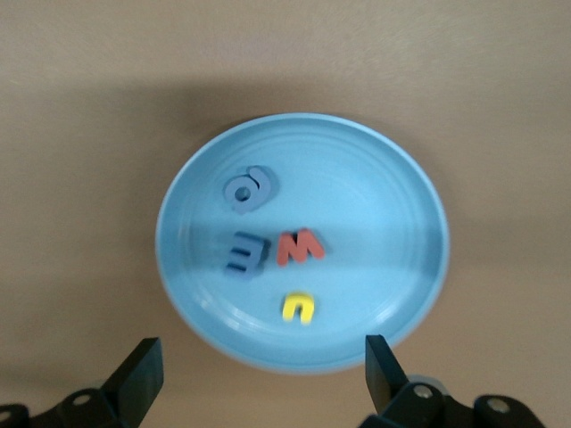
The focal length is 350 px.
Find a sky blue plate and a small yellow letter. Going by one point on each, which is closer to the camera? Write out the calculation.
Sky blue plate: at (375, 197), depth ≈ 23.5 cm
Small yellow letter: at (307, 308), depth ≈ 26.5 cm
Compare the depths: 23.5 < 26.5
Answer: sky blue plate
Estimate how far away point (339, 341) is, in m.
0.270
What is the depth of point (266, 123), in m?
0.205
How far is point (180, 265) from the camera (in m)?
0.250
